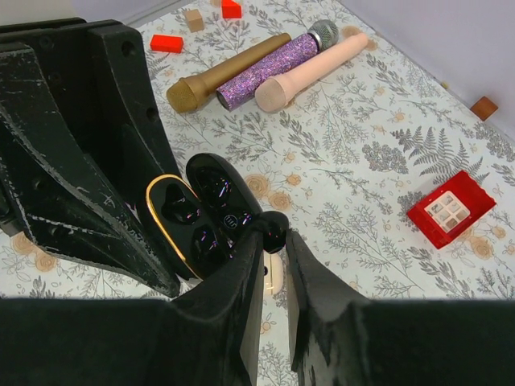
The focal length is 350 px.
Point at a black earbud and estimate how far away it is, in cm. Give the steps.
Location: (179, 209)
Edges: (166, 195), (191, 223)
Size in the image = sqrt((191 - 166)**2 + (223 - 195)**2) = 38 px
Actual size ~ 1.7 cm
Distance = focal length * actual size / size in the image = 350 * 1.7 / 38 = 15.7 cm
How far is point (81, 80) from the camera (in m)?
0.165
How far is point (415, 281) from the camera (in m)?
0.448
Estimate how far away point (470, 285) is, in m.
0.450
